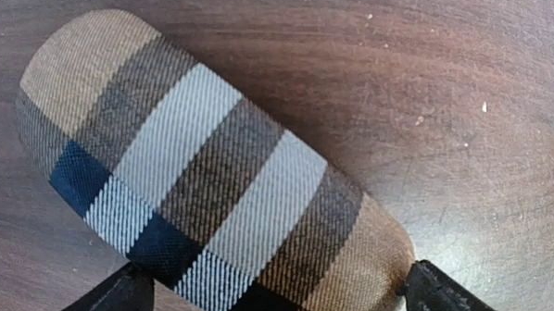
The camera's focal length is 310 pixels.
For the tan striped oblong case seen at (206, 192), what's the left/right correction for the gripper?
Answer: left 2.0 centimeters
I'd like the distance from the camera to the tan striped oblong case seen at (206, 192).
Answer: 8.1 centimeters
How much do I need to move up or down, in my own frame, to center the gripper on the tan striped oblong case seen at (206, 192)?
Answer: up 3.6 centimeters
